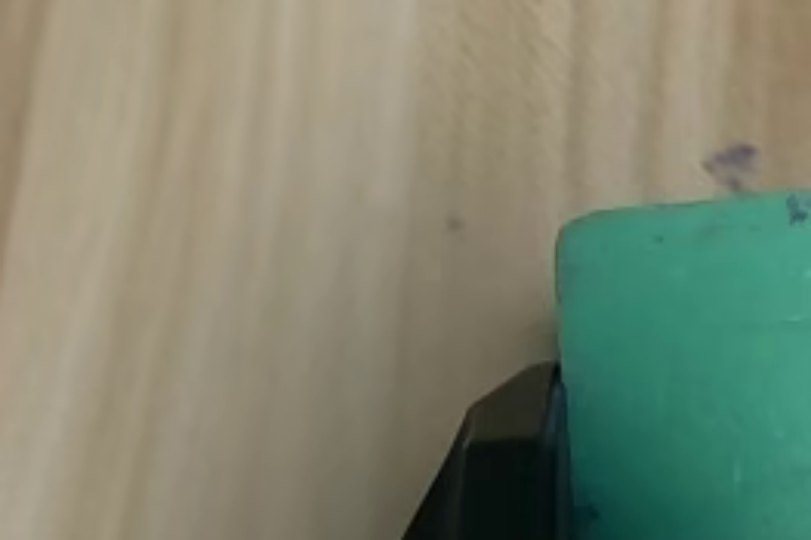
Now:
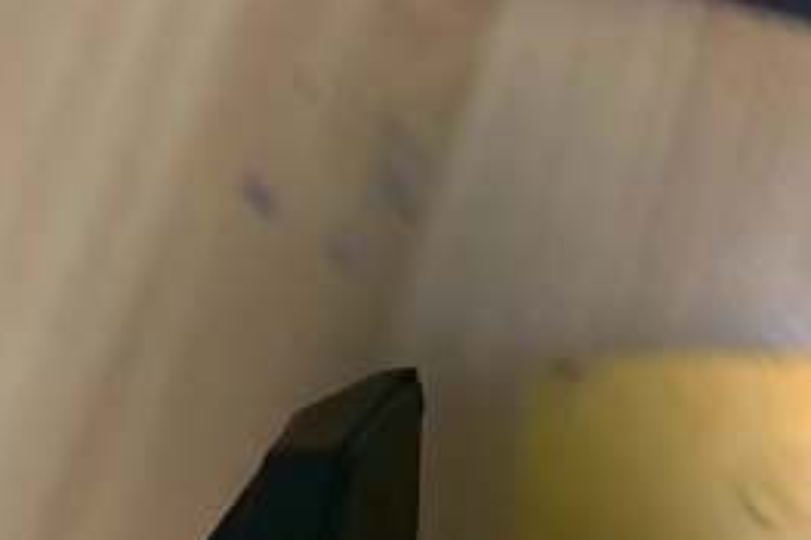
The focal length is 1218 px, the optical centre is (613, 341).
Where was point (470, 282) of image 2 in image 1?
out of view
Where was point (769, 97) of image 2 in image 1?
out of view
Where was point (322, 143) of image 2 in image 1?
out of view
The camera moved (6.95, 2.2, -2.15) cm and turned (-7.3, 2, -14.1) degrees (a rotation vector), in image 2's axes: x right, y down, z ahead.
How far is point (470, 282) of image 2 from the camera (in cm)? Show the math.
In image 1: out of view, so can't triangulate
Depth ~ 17.7 cm
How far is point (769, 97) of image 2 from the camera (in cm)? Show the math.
In image 1: out of view, so can't triangulate
Depth ~ 18.0 cm
